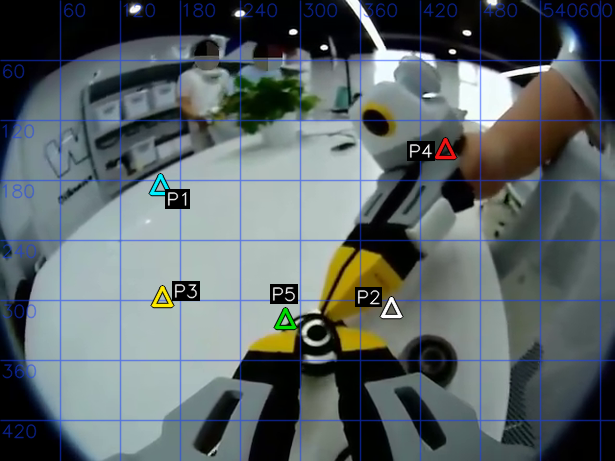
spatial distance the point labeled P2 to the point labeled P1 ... 0.752 m
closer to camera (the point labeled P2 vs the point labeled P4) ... the point labeled P4
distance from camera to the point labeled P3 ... 0.171 m
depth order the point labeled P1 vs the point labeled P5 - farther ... the point labeled P1
